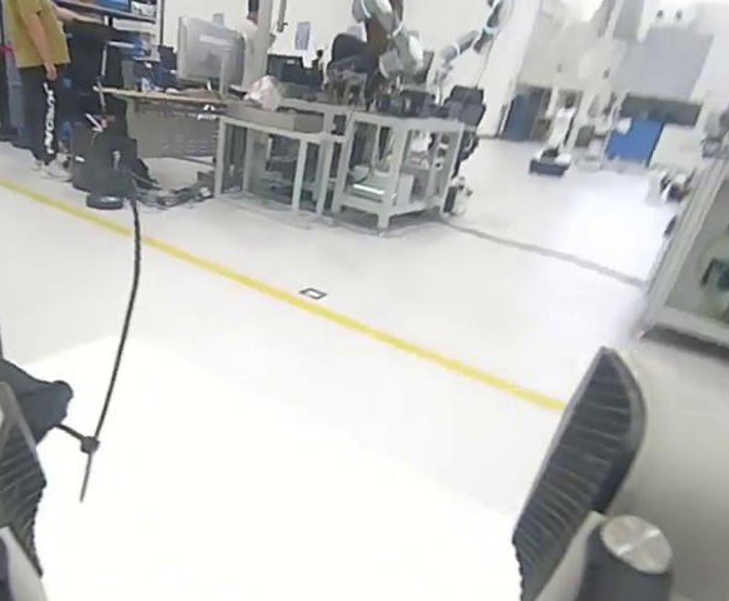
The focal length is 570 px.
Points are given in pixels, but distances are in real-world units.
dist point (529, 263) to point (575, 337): 1.2 metres
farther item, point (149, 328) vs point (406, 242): point (406, 242)
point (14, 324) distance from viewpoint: 2.0 metres
